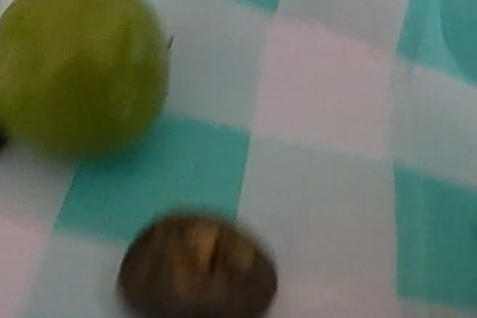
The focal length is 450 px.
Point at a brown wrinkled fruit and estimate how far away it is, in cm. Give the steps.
Location: (197, 282)
Edge pixels: (122, 261), (277, 291)
Size in pixels = √((277 − 122)² + (291 − 261)²) = 158 px
True size ≈ 4.2 cm
Distance = focal length × true size ÷ size in pixels = 450 × 4.2 ÷ 158 = 12.0 cm
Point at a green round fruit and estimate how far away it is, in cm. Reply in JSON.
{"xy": [76, 64], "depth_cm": 10.9}
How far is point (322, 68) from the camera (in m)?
0.168
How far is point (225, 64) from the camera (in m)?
0.165
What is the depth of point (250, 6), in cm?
16.7
